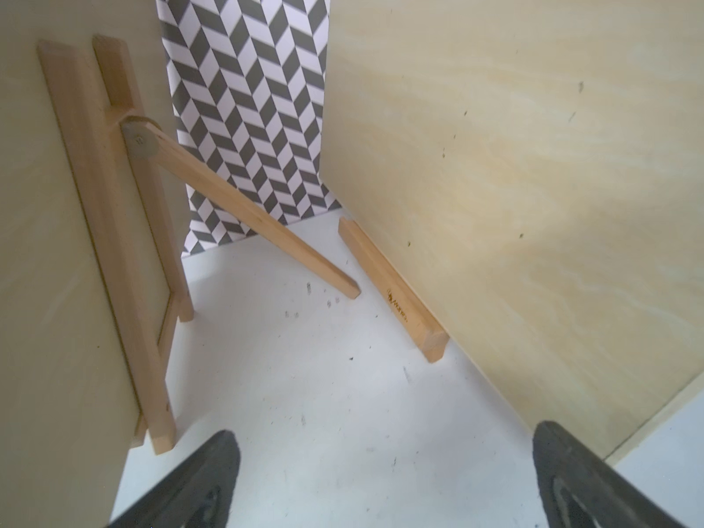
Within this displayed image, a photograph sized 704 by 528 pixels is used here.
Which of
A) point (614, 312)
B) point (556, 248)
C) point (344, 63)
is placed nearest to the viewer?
point (614, 312)

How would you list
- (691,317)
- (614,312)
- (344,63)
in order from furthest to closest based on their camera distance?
(344,63), (614,312), (691,317)

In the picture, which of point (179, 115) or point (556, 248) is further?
point (179, 115)

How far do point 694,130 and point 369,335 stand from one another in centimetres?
25.0

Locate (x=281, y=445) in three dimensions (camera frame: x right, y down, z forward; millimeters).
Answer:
(-58, 140, 241)

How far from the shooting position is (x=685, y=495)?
0.175m

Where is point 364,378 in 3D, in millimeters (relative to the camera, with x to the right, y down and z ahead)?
(12, 99, 270)

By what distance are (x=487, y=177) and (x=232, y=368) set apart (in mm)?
282

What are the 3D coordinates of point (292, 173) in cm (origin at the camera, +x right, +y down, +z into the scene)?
(-9.6, -13.7, 48.7)

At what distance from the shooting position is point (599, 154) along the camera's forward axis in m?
0.130

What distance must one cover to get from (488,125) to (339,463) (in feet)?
0.799

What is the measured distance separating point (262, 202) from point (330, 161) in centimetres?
14.2

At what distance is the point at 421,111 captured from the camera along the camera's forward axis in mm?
233

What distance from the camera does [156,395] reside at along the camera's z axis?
0.201 metres

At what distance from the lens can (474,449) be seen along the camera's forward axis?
214 millimetres

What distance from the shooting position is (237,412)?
26.7cm

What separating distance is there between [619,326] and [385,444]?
0.171m

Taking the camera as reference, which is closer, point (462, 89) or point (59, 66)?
point (59, 66)

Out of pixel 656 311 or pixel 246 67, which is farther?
pixel 246 67

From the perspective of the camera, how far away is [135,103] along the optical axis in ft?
0.630

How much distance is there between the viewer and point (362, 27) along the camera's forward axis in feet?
0.977

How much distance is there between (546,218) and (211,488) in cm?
17.8

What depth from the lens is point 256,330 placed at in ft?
1.094
